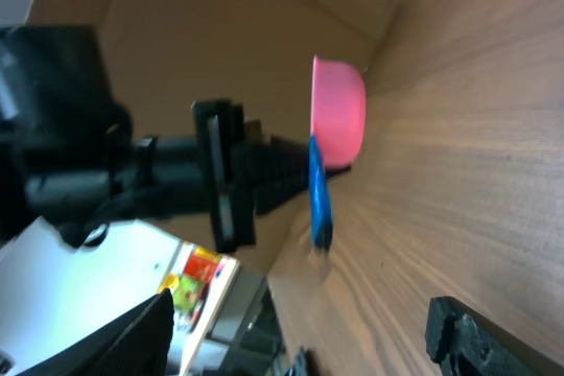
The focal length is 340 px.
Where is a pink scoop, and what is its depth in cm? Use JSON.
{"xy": [337, 85], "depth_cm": 20.4}
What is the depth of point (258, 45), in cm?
80.0
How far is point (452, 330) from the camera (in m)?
0.084
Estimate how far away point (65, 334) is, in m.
2.412
